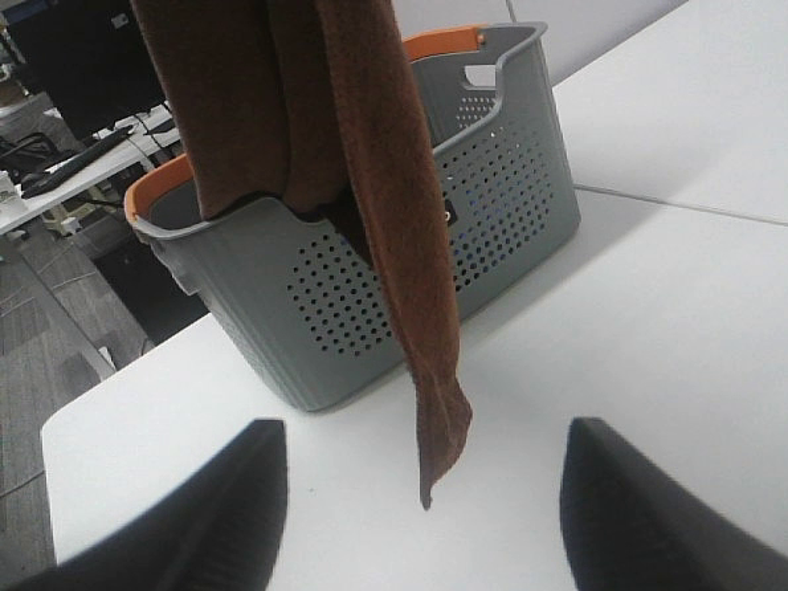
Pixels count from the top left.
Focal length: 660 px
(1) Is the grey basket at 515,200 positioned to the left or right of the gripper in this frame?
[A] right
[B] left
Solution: A
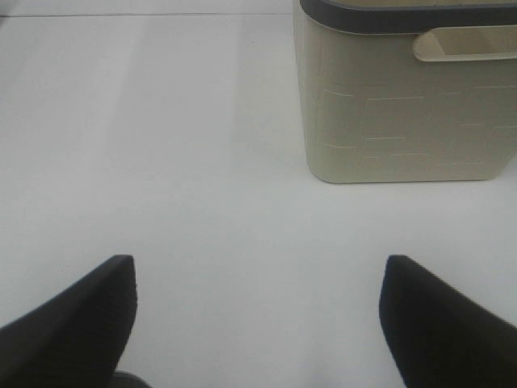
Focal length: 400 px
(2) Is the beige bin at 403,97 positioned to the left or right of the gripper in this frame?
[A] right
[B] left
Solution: A
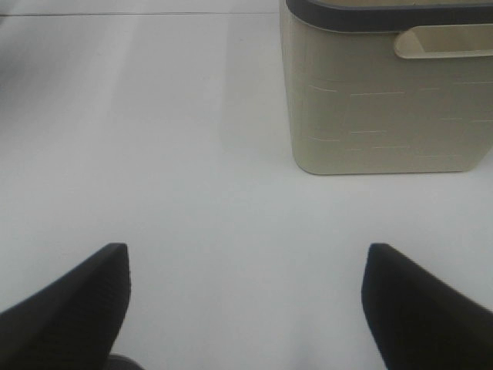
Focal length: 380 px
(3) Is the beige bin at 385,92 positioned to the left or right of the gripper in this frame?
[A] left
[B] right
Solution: B
